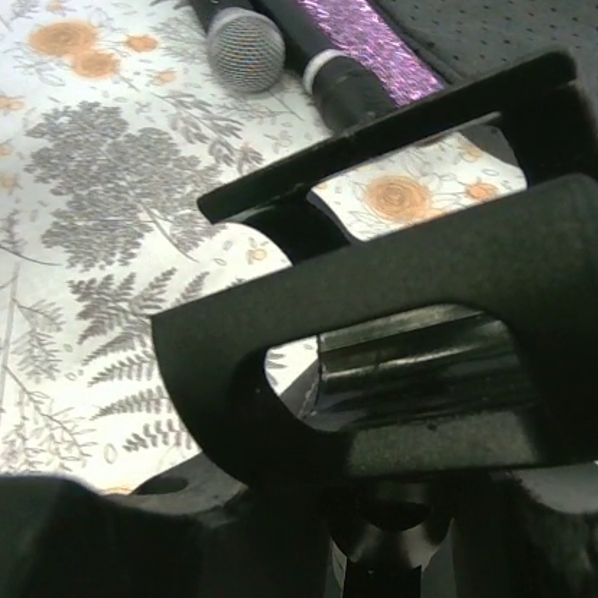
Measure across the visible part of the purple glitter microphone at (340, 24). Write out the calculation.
True size ≈ 3.9 cm
Edge pixels: (327, 37), (366, 1)
Apparent size = √((366 − 327)² + (37 − 1)²) = 53 px
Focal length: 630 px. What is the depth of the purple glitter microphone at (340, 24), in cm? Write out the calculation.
Distance from the camera = focal length × true size ÷ apparent size = 630 × 3.9 ÷ 53 = 46.4 cm
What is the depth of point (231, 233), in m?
0.358
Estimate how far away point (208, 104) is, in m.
0.422
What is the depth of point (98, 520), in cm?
3.5
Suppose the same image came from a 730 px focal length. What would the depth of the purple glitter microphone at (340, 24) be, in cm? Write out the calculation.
Distance from the camera = focal length × true size ÷ apparent size = 730 × 3.9 ÷ 53 = 53.7 cm
